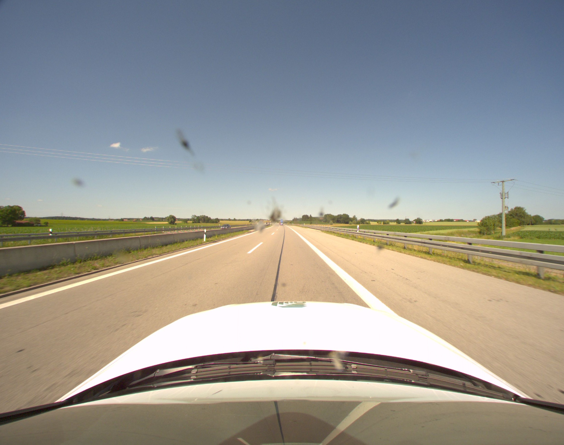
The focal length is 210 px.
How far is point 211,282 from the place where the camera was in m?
5.57

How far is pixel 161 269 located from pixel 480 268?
10250 millimetres

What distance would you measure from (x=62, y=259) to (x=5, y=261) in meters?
1.44

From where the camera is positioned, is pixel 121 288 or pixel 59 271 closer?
pixel 121 288

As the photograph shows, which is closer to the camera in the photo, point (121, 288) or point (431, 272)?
point (121, 288)

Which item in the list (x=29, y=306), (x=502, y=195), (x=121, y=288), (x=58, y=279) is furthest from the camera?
(x=502, y=195)

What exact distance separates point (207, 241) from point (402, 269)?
15.5 m

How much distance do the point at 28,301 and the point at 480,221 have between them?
88303 millimetres

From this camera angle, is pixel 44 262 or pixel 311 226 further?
pixel 311 226

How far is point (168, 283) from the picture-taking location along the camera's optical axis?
5521 millimetres

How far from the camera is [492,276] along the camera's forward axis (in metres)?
5.58

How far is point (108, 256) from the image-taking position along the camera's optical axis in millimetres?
9233

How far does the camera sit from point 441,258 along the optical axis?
8.06 meters

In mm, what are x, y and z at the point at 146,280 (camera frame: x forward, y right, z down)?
(5887, -3890, 1642)

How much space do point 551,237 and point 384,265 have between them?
221 ft

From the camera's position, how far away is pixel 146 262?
8888 millimetres

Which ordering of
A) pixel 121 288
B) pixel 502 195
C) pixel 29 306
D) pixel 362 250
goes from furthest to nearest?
pixel 502 195 > pixel 362 250 > pixel 121 288 > pixel 29 306

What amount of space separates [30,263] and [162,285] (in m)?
5.00

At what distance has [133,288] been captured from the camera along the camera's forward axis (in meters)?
5.15

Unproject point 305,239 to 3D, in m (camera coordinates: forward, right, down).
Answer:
(18.53, 1.68, 1.63)

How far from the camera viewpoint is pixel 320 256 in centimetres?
929

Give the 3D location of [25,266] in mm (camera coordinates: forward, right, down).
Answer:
(6444, -7961, 1356)

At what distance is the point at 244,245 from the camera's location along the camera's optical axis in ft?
49.8
